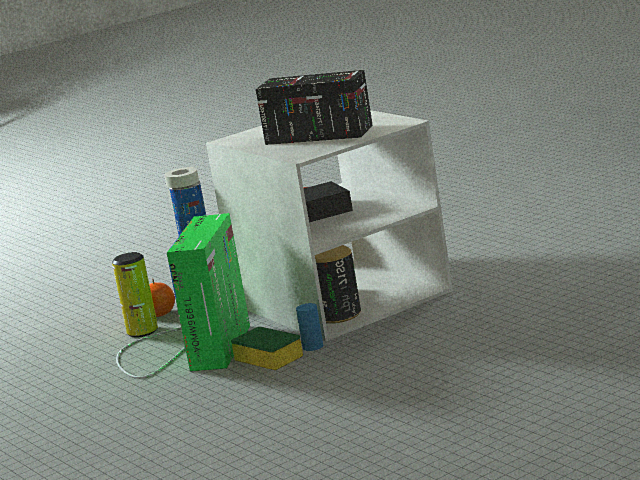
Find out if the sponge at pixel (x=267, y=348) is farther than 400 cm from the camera no
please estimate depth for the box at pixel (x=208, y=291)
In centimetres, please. 248 cm
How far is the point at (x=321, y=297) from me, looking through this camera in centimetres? 254 cm
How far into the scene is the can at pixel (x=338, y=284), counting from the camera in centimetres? 259 cm
